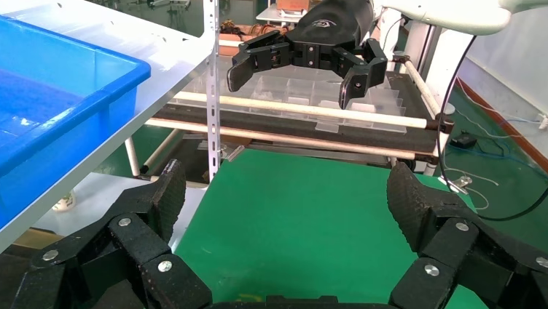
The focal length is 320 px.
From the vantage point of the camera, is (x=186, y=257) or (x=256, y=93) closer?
(x=186, y=257)

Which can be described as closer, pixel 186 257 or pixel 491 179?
pixel 186 257

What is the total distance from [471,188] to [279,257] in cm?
200.1

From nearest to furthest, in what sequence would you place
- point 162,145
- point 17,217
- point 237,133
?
1. point 17,217
2. point 237,133
3. point 162,145

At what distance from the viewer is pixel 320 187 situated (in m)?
0.745

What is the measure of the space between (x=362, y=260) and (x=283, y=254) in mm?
145

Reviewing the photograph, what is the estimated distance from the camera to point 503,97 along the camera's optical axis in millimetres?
2795

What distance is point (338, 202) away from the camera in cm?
70.4

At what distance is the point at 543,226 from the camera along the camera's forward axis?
1868 millimetres

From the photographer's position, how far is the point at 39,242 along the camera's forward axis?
66.0 centimetres

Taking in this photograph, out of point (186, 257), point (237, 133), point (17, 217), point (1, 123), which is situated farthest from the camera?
point (237, 133)

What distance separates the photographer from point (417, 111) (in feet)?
3.539

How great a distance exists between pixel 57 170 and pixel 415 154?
949 millimetres

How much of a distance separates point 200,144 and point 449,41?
54.00 inches

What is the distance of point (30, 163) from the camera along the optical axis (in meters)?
0.245

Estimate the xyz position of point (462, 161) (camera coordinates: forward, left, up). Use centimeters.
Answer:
(236.4, -140.6, -5.4)

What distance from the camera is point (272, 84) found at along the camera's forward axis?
1222 millimetres

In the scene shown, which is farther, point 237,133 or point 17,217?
point 237,133

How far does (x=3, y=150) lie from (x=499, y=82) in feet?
11.556

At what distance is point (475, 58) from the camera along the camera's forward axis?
324.2 centimetres

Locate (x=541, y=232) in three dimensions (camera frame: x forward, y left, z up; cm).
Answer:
(182.9, -154.7, -45.1)

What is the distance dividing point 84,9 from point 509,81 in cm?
325.6

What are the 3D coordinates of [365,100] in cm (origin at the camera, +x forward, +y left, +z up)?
(113.5, -32.7, 19.3)
